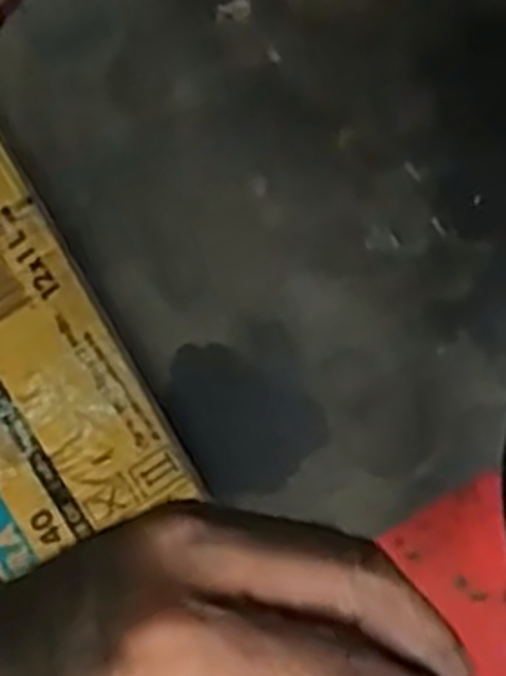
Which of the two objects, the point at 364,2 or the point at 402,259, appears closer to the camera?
the point at 402,259

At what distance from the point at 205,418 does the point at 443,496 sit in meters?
0.12

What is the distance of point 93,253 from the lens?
0.57 meters

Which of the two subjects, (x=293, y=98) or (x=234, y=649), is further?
(x=293, y=98)

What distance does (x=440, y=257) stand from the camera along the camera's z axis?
55.3 cm

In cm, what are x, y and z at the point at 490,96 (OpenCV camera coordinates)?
(12.0, -12.3, 59.4)

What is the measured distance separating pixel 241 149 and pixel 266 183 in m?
0.02

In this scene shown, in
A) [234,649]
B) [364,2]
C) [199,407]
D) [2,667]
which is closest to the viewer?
[234,649]

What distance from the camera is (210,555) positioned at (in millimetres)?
286

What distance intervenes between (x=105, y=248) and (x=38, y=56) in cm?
10.3

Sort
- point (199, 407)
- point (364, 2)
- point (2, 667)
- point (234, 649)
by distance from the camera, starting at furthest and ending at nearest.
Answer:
point (364, 2)
point (199, 407)
point (2, 667)
point (234, 649)

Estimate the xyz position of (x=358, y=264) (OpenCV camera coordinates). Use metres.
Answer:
(0.049, -0.034, 0.543)

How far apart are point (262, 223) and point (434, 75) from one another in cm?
13.2

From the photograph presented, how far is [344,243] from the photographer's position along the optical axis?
54.6 cm

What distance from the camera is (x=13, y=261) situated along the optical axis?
28.39 inches

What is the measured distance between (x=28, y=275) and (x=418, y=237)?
0.898ft

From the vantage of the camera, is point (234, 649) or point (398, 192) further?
point (398, 192)

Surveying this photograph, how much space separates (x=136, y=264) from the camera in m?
0.56

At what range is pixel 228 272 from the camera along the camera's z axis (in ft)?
1.74

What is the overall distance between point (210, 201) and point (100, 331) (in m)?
0.19

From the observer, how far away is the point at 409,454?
527 mm

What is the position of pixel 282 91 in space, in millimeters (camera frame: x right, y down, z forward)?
(14, -122, 571)

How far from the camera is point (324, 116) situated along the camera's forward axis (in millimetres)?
573
